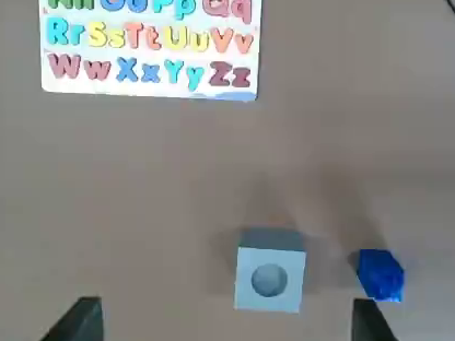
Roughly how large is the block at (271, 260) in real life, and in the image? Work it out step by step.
Real span ≈ 11.7 cm
Edges: (268, 311), (274, 228)
Span in pixels = √((274 − 268)² + (311 − 228)²) = 83 px
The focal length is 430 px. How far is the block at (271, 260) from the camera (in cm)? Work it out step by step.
Distance from the camera = focal length × real span / span in pixels = 430 × 11.7 / 83 = 60.6 cm
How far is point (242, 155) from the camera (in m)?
0.614
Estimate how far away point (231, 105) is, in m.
0.599
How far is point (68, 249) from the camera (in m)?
0.646
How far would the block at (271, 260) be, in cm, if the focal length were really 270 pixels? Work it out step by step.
Distance from the camera = focal length × real span / span in pixels = 270 × 11.7 / 83 = 38.1 cm
